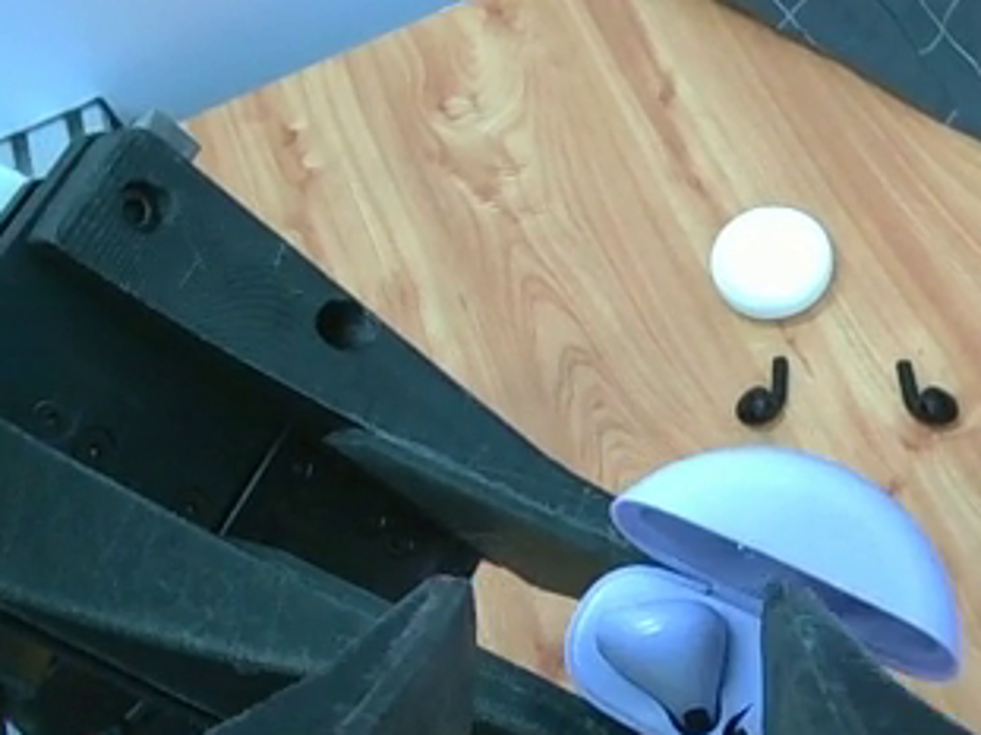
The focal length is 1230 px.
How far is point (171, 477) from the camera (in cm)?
19.2
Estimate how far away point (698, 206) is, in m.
0.535
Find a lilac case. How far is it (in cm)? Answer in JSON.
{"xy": [736, 522], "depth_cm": 14.8}
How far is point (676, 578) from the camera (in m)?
0.160
